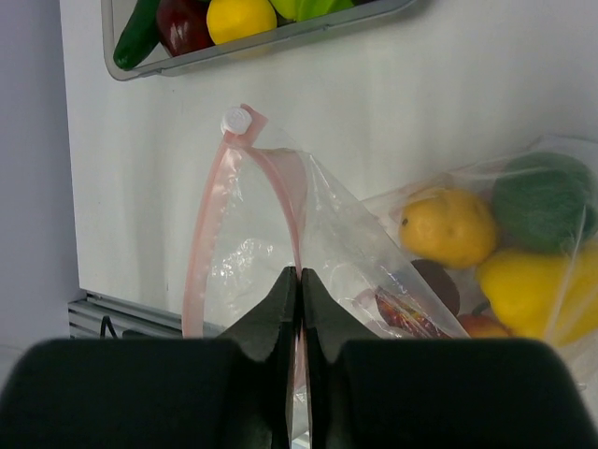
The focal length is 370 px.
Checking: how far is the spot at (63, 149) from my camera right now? 74.0 centimeters
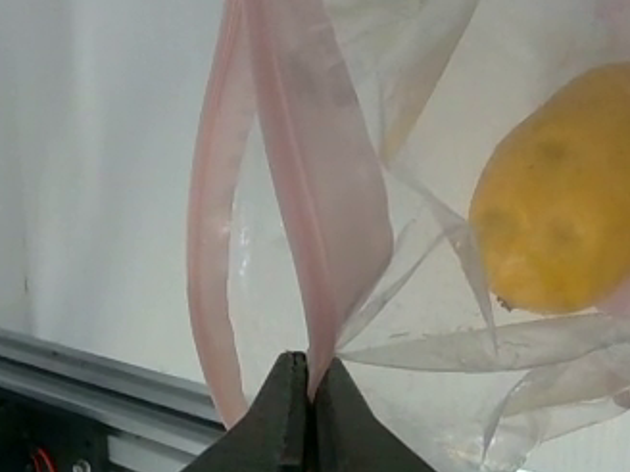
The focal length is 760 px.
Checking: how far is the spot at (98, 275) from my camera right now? 52.0 centimeters
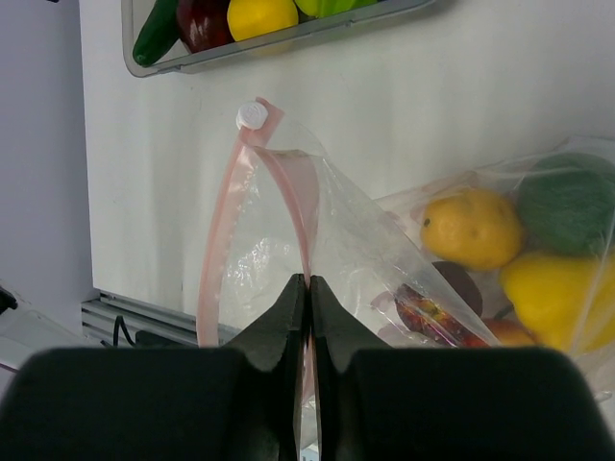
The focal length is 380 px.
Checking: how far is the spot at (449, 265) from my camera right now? 29.5 centimeters
